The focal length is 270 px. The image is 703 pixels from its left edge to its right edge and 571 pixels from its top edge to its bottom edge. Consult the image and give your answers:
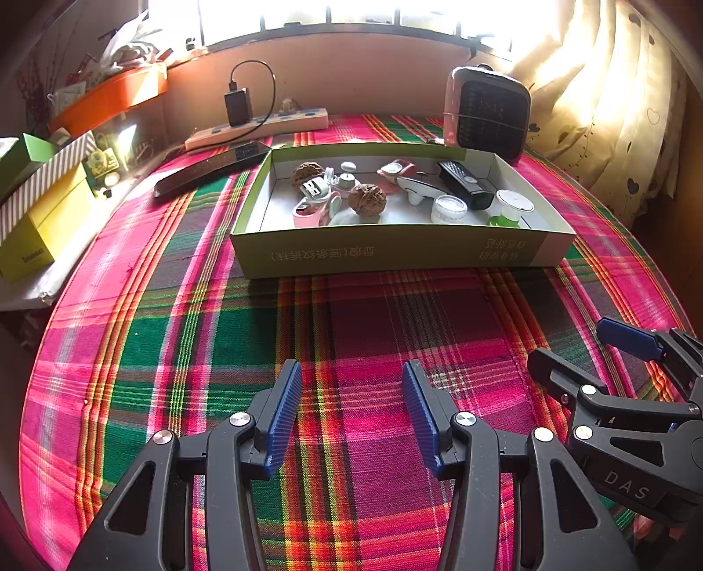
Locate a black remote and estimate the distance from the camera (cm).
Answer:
[466, 185], 20.4 cm

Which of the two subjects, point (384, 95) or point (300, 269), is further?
point (384, 95)

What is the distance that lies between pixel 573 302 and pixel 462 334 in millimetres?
107

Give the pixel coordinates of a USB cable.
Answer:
[314, 188]

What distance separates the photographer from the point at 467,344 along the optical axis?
5.33 inches

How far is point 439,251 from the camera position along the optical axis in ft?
0.508

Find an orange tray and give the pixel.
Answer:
(110, 97)

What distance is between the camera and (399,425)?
0.110 m

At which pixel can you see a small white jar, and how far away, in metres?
(448,209), 0.183 metres

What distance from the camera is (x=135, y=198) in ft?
0.881

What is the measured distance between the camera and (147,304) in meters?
0.154

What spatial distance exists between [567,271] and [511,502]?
184mm

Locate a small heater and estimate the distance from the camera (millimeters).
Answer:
(486, 112), 244 millimeters

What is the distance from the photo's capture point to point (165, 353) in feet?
0.428

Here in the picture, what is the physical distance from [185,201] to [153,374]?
20.1cm

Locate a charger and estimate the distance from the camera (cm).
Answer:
[237,107], 34.1 cm

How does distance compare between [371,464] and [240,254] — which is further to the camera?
[240,254]

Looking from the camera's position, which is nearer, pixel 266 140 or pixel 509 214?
pixel 509 214

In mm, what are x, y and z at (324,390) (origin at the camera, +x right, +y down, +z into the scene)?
(-12, 43, 121)

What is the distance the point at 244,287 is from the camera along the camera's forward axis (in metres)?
0.162

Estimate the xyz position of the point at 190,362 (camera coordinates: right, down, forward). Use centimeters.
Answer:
(-8.9, 3.5, 12.8)

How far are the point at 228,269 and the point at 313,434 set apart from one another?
123 millimetres

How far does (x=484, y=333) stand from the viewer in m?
0.139
